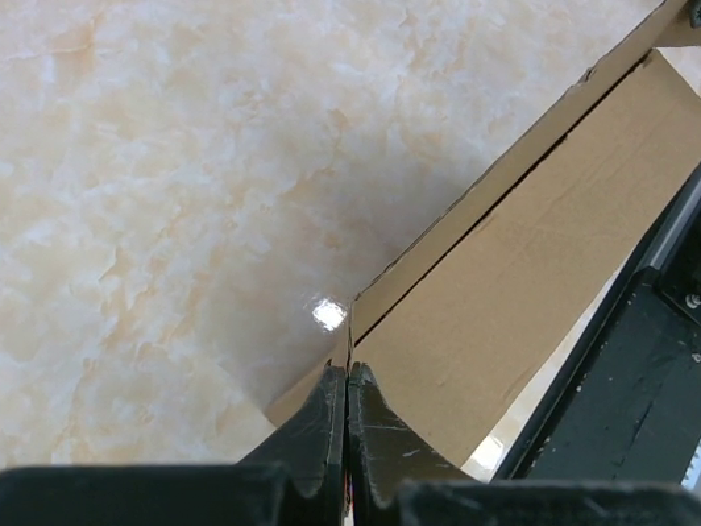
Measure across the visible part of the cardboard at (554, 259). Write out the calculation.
True span ≈ 5.9 cm
Edges: (499, 204), (593, 298)
Span in the image = √((593 − 499)² + (298 − 204)²) = 133 px
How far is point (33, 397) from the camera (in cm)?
32.0
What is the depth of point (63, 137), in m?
0.37
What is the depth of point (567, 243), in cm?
22.7
